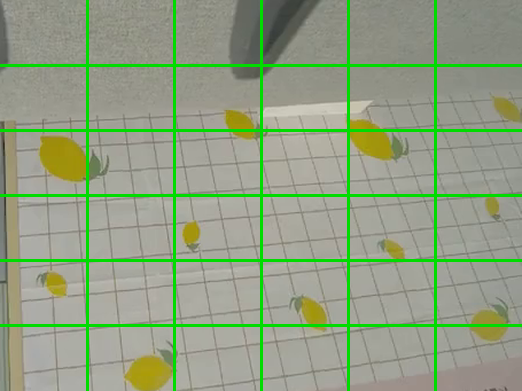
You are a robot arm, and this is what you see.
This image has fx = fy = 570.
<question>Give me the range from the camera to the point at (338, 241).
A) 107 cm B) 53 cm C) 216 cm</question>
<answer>A</answer>
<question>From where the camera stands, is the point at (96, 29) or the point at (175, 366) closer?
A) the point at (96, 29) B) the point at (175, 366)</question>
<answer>A</answer>
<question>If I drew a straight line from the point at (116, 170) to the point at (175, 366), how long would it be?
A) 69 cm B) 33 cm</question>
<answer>B</answer>
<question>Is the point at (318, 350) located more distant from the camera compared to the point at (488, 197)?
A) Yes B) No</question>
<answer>B</answer>
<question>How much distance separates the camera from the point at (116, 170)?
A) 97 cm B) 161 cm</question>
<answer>A</answer>
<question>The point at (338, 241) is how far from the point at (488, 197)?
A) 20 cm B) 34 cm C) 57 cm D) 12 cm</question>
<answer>B</answer>
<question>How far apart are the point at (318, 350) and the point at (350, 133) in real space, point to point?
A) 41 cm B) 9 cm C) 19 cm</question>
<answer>A</answer>
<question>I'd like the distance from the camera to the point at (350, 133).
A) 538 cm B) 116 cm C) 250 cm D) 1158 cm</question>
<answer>B</answer>
